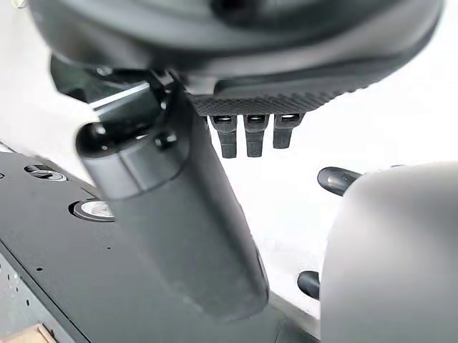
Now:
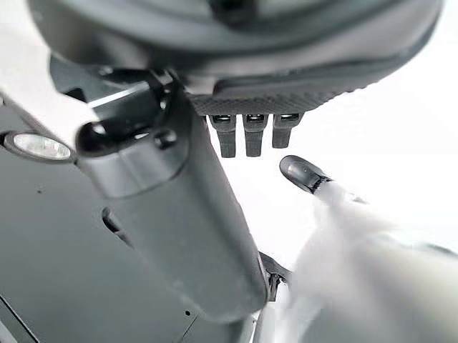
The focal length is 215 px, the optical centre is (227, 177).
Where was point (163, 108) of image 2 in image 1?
on the gripper
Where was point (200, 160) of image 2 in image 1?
on the gripper
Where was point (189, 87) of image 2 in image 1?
on the gripper
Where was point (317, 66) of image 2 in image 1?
on the gripper
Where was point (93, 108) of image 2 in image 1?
on the gripper
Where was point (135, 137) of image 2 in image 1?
on the gripper
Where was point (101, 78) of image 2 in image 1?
on the gripper
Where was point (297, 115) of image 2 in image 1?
on the gripper
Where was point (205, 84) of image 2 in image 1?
on the gripper
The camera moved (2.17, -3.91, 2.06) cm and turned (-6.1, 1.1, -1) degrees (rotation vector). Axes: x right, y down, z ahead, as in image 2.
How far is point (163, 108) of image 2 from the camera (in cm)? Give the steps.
Same point in image 1: it moves with the camera, so can't triangulate
Depth by eye ≈ 6.2 cm
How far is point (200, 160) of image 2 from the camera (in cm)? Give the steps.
Same point in image 1: it moves with the camera, so can't triangulate
Depth by eye ≈ 6.9 cm
